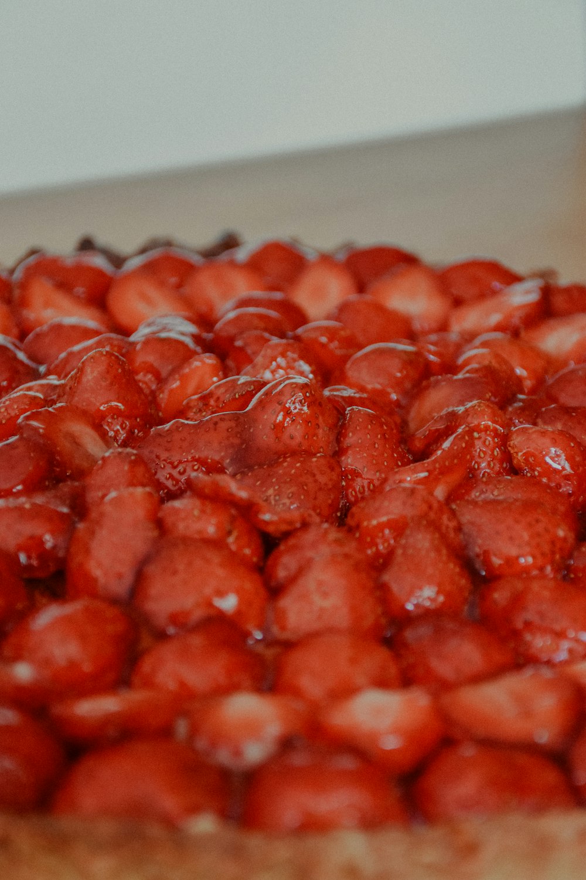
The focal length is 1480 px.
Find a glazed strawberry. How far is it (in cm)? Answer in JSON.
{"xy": [142, 784], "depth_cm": 25.6}
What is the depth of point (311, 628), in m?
0.297
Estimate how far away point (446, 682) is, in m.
0.286
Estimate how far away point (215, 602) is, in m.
0.299
